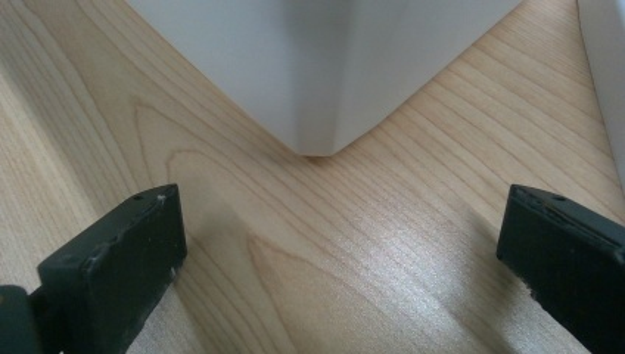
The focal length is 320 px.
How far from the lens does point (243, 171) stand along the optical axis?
4.33 inches

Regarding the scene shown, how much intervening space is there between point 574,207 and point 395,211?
0.151 ft

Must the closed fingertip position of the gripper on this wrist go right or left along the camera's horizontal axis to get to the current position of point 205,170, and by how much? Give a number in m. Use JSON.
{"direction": "left", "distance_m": 0.045}

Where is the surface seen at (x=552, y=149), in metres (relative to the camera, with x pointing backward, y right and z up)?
(-0.113, 0.086, 0.010)

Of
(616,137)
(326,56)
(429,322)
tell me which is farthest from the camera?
(616,137)

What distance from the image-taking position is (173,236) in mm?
78

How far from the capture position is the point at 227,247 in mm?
99

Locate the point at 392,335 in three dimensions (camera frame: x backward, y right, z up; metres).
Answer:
(-0.088, 0.022, -0.044)

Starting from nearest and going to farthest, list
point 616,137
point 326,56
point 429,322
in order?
point 326,56 < point 429,322 < point 616,137

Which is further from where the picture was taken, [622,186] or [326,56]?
[622,186]

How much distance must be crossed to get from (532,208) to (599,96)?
89 mm

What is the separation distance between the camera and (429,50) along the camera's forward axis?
0.293ft

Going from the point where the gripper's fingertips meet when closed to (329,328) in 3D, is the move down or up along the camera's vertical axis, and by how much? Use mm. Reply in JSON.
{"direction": "down", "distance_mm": 35}

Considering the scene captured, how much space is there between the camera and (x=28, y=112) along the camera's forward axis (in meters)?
0.121

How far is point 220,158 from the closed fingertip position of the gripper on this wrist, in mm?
43

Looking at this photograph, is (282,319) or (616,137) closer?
(282,319)

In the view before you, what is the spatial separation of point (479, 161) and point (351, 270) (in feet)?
0.195

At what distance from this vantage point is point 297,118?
7.7cm

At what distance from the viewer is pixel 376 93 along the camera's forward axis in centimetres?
8.3

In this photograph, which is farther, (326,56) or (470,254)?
(470,254)

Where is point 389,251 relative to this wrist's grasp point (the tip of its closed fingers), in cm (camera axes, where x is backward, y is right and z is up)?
(1.4, 1.5, -1.6)

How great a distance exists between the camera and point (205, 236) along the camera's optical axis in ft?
0.329

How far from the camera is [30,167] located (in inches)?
4.38

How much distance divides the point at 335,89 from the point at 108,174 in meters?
0.088

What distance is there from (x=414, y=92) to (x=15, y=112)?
0.151 meters

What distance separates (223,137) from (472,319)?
0.321 feet

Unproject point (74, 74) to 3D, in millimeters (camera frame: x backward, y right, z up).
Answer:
(-130, -97, 42)
